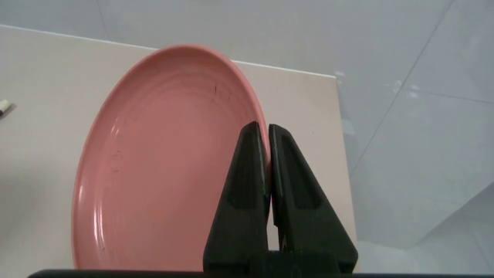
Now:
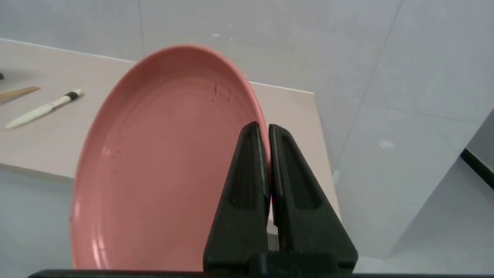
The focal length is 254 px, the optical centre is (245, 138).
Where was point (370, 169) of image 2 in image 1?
[398, 162]
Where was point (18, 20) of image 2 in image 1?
out of view
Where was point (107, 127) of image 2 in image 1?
moved
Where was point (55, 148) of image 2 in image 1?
out of view
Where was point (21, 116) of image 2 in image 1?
out of view
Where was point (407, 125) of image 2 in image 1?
[458, 113]
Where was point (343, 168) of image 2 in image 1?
[365, 160]
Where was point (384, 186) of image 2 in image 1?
[413, 179]
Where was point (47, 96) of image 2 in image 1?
out of view
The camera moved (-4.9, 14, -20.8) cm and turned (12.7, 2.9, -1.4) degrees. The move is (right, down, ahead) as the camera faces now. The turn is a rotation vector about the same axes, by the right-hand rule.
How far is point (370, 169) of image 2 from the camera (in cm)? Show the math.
In image 1: (398, 162)
Lens distortion: small
Without the rotation = (398, 162) rotated by (-12.7, -2.9, 1.4) degrees = (386, 223)
Disparity in y = 223 - 169 = 54 px
Pixels from centre = 223 - 138 = 85 px
Depth = (focal length * move down - pixels from centre * move ahead) / disparity = (254 * 14 - 85 * (-20.8)) / 54 = (3556 - (-1768)) / 54 = 5324 / 54 = 98.6 cm
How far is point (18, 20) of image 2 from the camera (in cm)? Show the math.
In image 1: out of view, so can't triangulate
Depth by eye ≈ 91.5 cm
